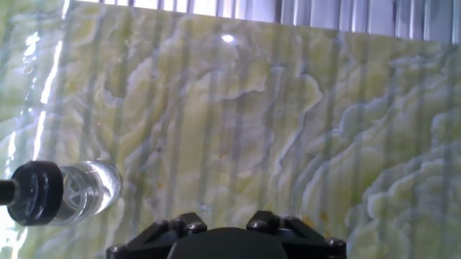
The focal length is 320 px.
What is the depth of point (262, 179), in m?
0.43
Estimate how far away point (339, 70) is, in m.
0.44
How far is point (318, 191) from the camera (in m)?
0.43
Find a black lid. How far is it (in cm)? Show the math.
Location: (37, 175)
Endpoints: (35, 161), (35, 224)
Span in the image = 224 − 161 = 63 px
Actual span ≈ 5.9 cm
Depth = focal length × actual span / span in the image = 320 × 5.9 / 63 = 30.0 cm
